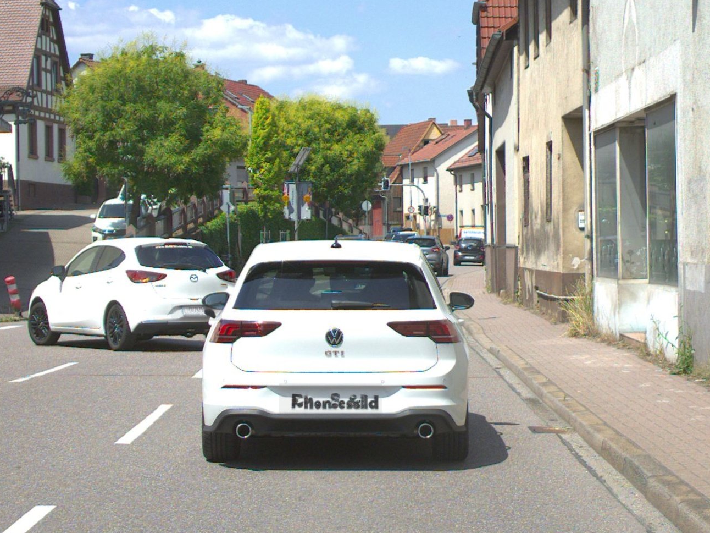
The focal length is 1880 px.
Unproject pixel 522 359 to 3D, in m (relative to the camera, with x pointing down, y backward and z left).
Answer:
(1.04, -21.31, -1.90)

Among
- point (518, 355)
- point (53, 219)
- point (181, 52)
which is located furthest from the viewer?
point (53, 219)

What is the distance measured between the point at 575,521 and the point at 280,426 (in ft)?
7.40

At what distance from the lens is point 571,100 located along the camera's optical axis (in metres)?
28.4

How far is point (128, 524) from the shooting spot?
383 inches

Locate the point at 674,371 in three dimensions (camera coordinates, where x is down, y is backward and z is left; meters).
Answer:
(0.98, -17.67, -3.01)

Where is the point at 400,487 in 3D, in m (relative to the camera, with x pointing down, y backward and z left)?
(1.30, -11.12, -0.27)

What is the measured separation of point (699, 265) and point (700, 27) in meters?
2.20

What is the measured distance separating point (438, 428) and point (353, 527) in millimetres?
2246

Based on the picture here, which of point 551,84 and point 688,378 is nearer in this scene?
point 688,378

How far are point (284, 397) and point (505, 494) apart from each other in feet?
4.90

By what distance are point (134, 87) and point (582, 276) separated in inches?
1187

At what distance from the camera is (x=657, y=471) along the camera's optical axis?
10.9 meters

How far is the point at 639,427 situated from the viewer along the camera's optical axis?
13361 mm

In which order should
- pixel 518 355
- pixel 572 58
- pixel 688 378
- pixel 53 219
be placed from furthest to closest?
pixel 53 219, pixel 572 58, pixel 518 355, pixel 688 378

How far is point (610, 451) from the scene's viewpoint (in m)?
12.6

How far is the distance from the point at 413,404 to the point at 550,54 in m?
21.1

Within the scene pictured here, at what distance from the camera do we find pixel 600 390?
54.2ft

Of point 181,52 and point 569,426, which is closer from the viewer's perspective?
point 569,426

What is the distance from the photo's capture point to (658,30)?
19781 millimetres

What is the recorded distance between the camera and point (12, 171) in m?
80.0

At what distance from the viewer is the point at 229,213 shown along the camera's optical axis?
239ft

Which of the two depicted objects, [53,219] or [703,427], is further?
[53,219]
